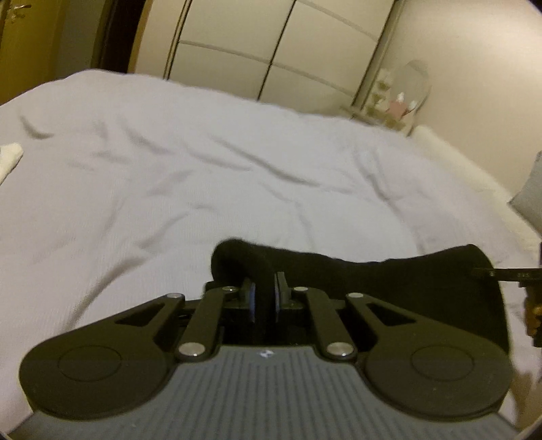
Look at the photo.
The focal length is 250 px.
Q: Is the spot at 130,26 nearer than 4000 millimetres to the camera or not?
A: Yes
Q: Say the depth of the spot at 315,295. Give it in millimeters. Just the number.
A: 97
Q: Let me know the depth of the spot at 352,298. Give it in millimeters. Just the number.
A: 91
Q: In this picture, how far from the camera is the spot at 291,179, in millimeters? Just the number.
A: 538
Q: Along the viewing direction, how far away is the spot at 240,87, in millimeters? Just the number.
A: 1876
Q: camera to the spot at 428,204 distance pls
Give it in millimeters. Just the number.
A: 606
